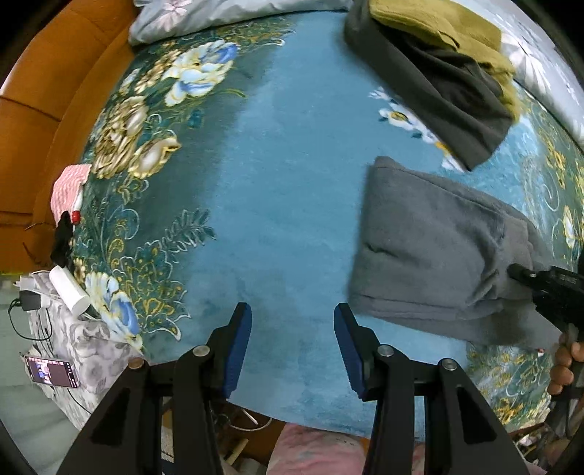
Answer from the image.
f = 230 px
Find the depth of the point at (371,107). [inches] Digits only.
10.4
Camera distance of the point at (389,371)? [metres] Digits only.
0.062
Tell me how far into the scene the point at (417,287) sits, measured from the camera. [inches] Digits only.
9.7
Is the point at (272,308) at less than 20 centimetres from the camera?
Nope
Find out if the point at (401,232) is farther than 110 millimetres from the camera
Yep
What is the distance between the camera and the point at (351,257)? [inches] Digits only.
10.7
